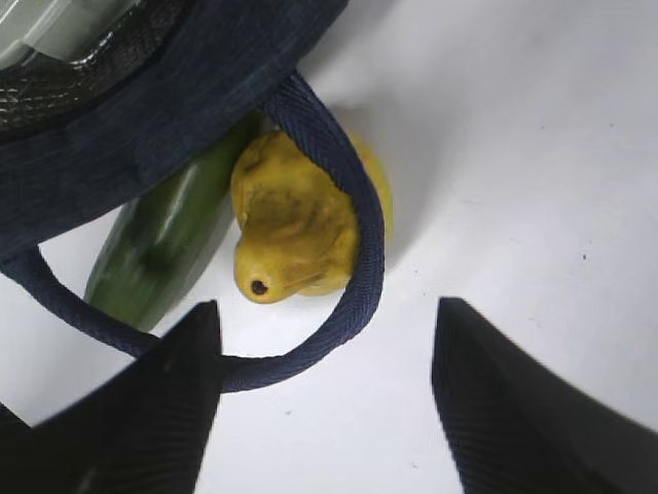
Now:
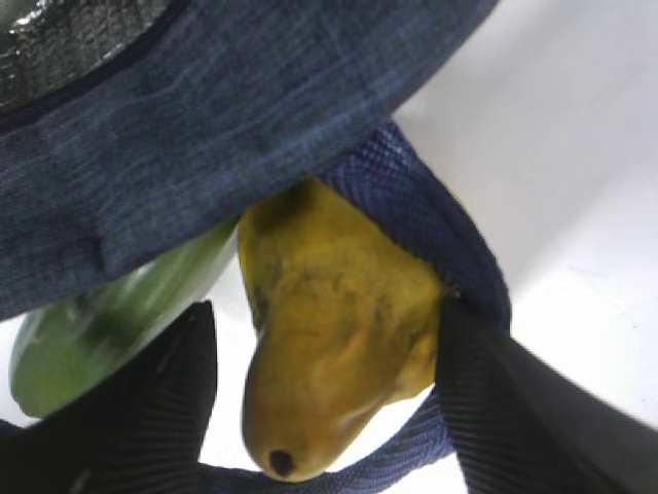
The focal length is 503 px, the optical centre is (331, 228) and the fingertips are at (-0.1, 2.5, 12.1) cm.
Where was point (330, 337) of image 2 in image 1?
[283, 221]
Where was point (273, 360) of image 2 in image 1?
[250, 232]
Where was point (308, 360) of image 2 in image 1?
[270, 231]
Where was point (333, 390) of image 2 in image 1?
[285, 245]
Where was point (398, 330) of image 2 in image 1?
[327, 221]
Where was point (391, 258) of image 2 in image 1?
[320, 181]
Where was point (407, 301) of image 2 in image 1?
[332, 205]
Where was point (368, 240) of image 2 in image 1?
[307, 170]
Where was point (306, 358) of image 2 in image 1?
[269, 230]
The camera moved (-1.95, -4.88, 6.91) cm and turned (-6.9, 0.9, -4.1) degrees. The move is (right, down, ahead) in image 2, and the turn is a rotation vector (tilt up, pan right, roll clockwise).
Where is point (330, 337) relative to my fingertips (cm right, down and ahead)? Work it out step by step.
Same point in image 1: (283, 221)
Lens distortion: small
With the camera's turn undone = (283, 221) rotated by (6.9, -0.9, 4.1) degrees = (277, 156)
Disparity in y = 156 - 337 = -181 px
Pixels from centre = 156 - 228 = -72 px
Depth = (focal length × move down - pixels from centre × move ahead) / disparity = (503 × (-4.88) - (-72) × 6.91) / (-181) = (-2454.64 - (-497.52)) / (-181) = -1957.12 / (-181) = 10.8 cm
Right of the camera = (x - centre x) × depth / focal length = (330 - 331) × 10.8 / 503 = 0.0 cm
Down from the camera = (y - centre y) × depth / focal length = (337 - 228) × 10.8 / 503 = 2.3 cm
Offset = (right, down, depth) - fingertips = (0.0, 2.3, 10.8) - (-0.1, 2.5, 12.1) = (0.1, -0.2, -1.3) cm
Between the fingers? yes
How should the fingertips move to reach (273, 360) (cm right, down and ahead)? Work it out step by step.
Same point in image 1: (250, 232)
Lens distortion: small
With the camera's turn undone = (250, 232) rotated by (6.9, -0.9, 4.1) degrees = (243, 165)
Disparity in y = 165 - 360 = -195 px
Pixels from centre = 165 - 228 = -63 px
Depth = (focal length × move down - pixels from centre × move ahead) / disparity = (503 × (-4.88) - (-63) × 6.91) / (-195) = (-2454.64 - (-435.33)) / (-195) = -2019.31 / (-195) = 10.4 cm
Right of the camera = (x - centre x) × depth / focal length = (273 - 331) × 10.4 / 503 = -1.2 cm
Down from the camera = (y - centre y) × depth / focal length = (360 - 228) × 10.4 / 503 = 2.7 cm
Offset = (right, down, depth) - fingertips = (-1.2, 2.7, 10.4) - (-0.1, 2.5, 12.1) = (-1.1, 0.2, -1.7) cm
Between the fingers? yes
